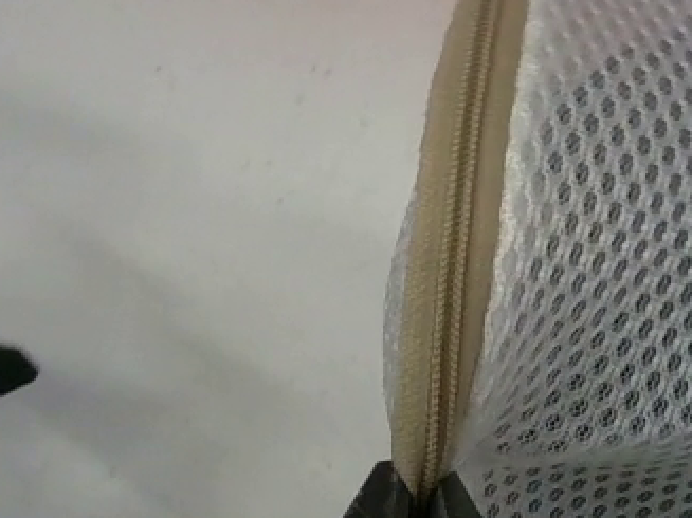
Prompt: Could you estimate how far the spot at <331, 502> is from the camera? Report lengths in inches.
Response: 12.7 inches

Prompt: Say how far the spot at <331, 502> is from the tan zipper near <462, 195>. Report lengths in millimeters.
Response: 225 millimeters

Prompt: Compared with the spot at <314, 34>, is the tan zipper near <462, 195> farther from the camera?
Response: no

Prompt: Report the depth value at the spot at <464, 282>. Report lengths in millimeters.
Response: 121 millimeters

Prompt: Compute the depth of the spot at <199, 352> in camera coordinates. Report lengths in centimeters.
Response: 36.7 centimeters

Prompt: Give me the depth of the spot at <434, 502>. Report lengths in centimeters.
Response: 11.5 centimeters

